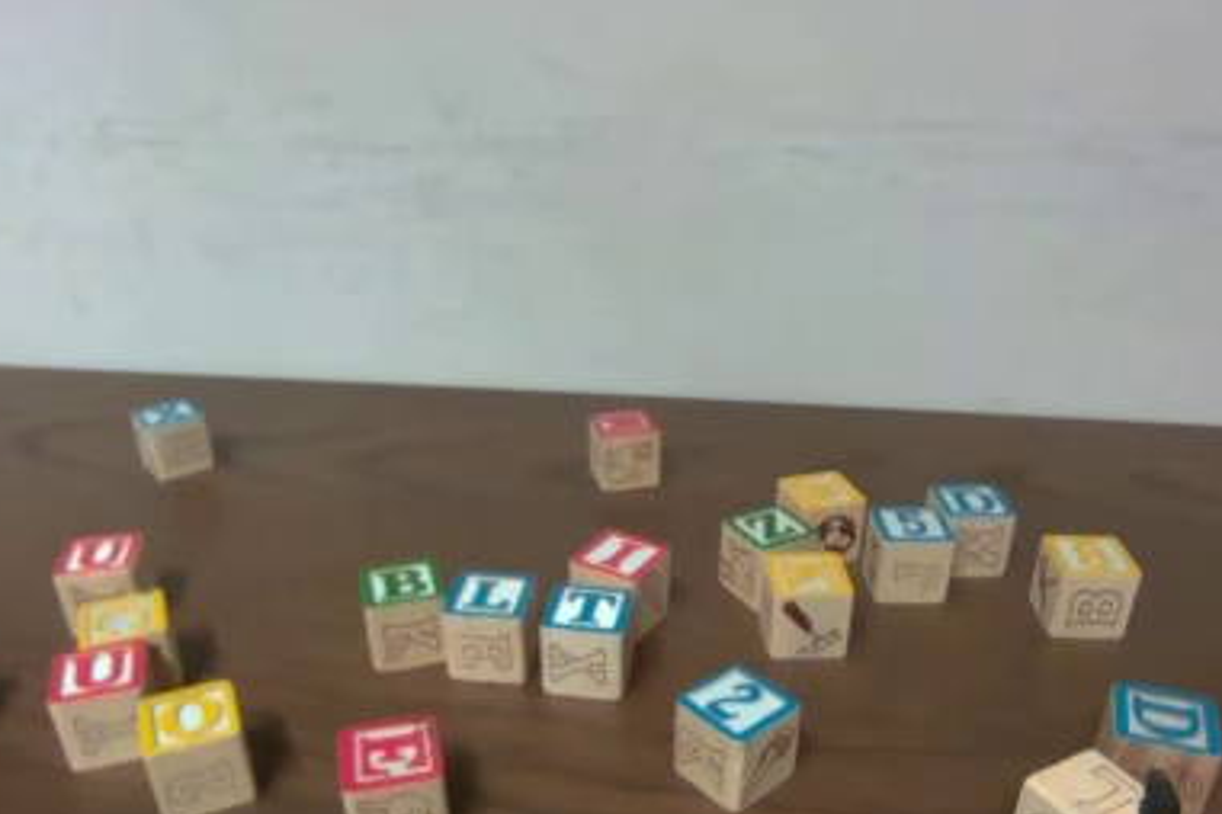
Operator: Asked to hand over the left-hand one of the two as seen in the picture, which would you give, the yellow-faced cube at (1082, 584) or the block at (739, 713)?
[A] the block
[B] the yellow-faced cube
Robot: [A] the block
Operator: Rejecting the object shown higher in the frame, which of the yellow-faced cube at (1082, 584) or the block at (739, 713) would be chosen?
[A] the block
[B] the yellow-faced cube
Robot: [A] the block
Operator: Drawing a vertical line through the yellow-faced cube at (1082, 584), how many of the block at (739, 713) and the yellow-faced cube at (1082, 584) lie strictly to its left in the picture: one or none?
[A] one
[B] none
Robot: [A] one
